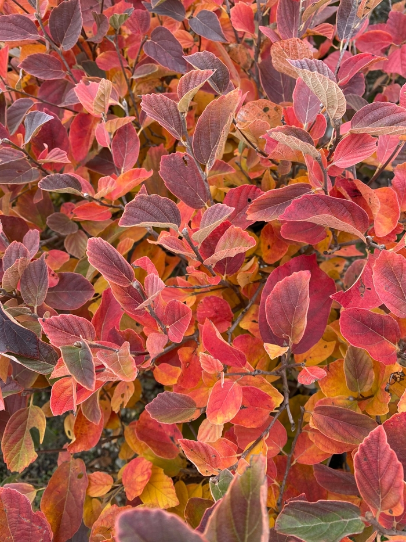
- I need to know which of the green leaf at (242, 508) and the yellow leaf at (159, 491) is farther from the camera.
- the yellow leaf
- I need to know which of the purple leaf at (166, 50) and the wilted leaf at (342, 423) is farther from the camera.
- the purple leaf
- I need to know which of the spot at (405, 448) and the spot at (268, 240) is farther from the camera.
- the spot at (268, 240)
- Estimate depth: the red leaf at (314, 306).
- 0.458 meters
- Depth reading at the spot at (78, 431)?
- 0.496 meters
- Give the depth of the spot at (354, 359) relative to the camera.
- 0.446 meters
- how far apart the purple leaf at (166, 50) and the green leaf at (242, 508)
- 0.405 meters
